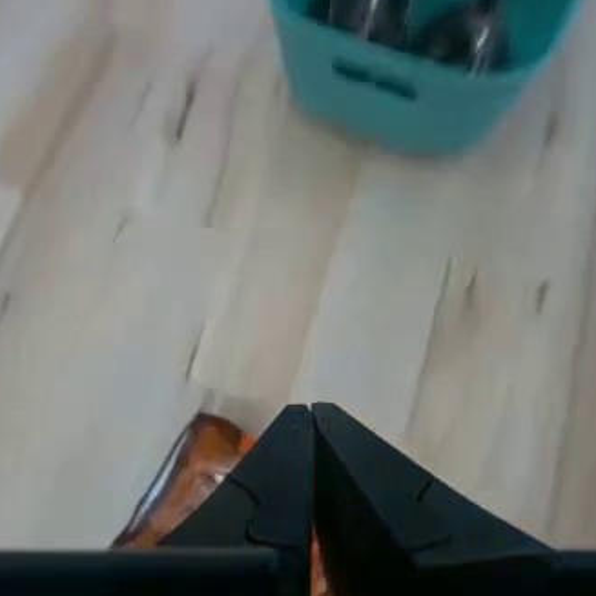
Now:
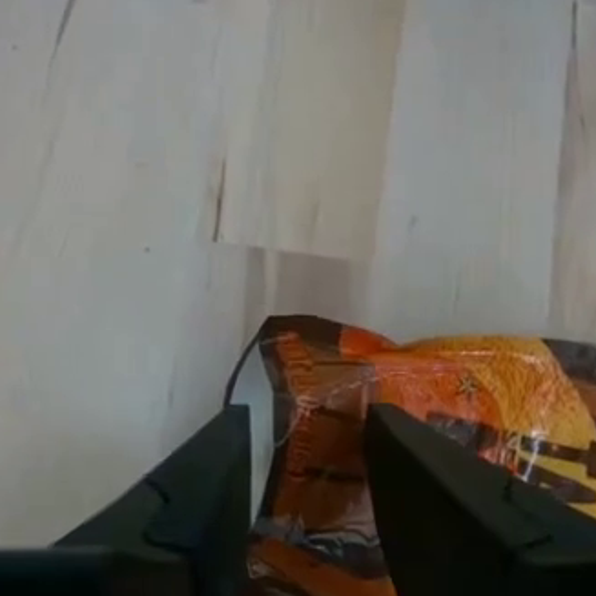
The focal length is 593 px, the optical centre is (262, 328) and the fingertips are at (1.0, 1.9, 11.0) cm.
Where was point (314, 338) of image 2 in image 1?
[225, 435]
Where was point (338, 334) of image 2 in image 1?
[239, 439]
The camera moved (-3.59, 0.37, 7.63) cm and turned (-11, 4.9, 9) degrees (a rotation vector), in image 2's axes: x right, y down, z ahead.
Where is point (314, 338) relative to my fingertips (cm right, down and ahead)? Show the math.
Same point in image 1: (225, 435)
Lens distortion: small
With the camera's turn undone = (225, 435) rotated by (11, -4.9, -9) degrees = (183, 329)
Shift in x = 183 - 314 = -131 px
Pixels from centre = 183 - 262 = -79 px
Depth = (focal length × move right - pixels from centre × move ahead) / shift = (593 × (-3.59) - (-79) × 7.63) / (-131) = (-2128.87 - (-602.77)) / (-131) = -1526.1 / (-131) = 11.6 cm
Right of the camera = (x - centre x) × depth / focal length = (314 - 262) × 11.6 / 593 = 1.0 cm
Down from the camera = (y - centre y) × depth / focal length = (338 - 328) × 11.6 / 593 = 0.2 cm
From the fingertips = (right, down, depth) - fingertips = (1.0, 0.2, 11.6) - (1.0, 1.9, 11.0) = (0.0, -1.7, 0.6) cm
Is that point where the fingertips would close? maybe
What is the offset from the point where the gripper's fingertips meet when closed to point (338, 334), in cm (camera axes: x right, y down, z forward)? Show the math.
Same point in image 1: (239, 439)
Lens distortion: small
With the camera's turn undone = (239, 439) rotated by (11, -4.9, -9) degrees = (197, 331)
Shift in x = 197 - 338 = -141 px
Pixels from centre = 197 - 262 = -65 px
Depth = (focal length × move right - pixels from centre × move ahead) / shift = (593 × (-3.59) - (-65) × 7.63) / (-141) = (-2128.87 - (-495.95)) / (-141) = -1632.92 / (-141) = 11.6 cm
Right of the camera = (x - centre x) × depth / focal length = (338 - 262) × 11.6 / 593 = 1.5 cm
Down from the camera = (y - centre y) × depth / focal length = (334 - 328) × 11.6 / 593 = 0.1 cm
From the fingertips = (right, down, depth) - fingertips = (1.5, 0.1, 11.6) - (1.0, 1.9, 11.0) = (0.5, -1.8, 0.6) cm
Is that point where the fingertips would close? maybe
